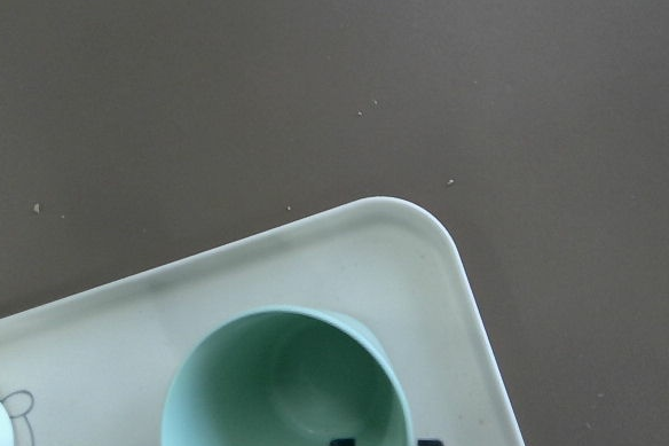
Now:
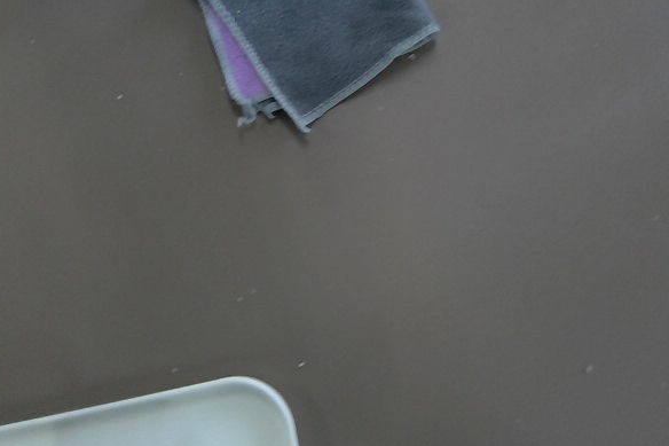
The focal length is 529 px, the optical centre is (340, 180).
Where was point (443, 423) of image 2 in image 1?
[648, 238]
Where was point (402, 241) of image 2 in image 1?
[563, 17]
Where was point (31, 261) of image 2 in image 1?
[100, 107]
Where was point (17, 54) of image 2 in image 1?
out of view
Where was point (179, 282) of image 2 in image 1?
[281, 107]
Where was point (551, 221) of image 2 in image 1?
out of view
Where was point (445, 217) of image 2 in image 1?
out of view
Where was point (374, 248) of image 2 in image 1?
[526, 31]
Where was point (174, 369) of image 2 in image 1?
[288, 211]
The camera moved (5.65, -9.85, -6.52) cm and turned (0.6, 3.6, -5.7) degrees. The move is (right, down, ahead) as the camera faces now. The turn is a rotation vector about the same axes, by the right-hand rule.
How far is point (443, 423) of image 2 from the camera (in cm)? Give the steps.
In image 1: (648, 238)
Lens distortion: small
With the camera's turn undone = (648, 238) rotated by (-0.6, -3.6, 5.7) degrees = (598, 269)
Parallax in x = 598 - 443 = 155 px
Pixels from centre = 598 - 340 = 258 px
Depth = (focal length × move right - pixels from centre × move ahead) / parallax = (529 × 5.65 - 258 × (-6.52)) / 155 = (2988.85 - (-1682.16)) / 155 = 4671.01 / 155 = 30.1 cm
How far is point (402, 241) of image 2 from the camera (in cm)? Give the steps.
In image 1: (563, 17)
Lens distortion: small
With the camera's turn undone = (563, 17) rotated by (-0.6, -3.6, 5.7) degrees = (539, 48)
Parallax in y = 48 - 241 = -193 px
Pixels from centre = 48 - 180 = -132 px
Depth = (focal length × move down - pixels from centre × move ahead) / parallax = (529 × (-9.85) - (-132) × (-6.52)) / (-193) = (-5210.65 - 860.64) / (-193) = -6071.29 / (-193) = 31.5 cm
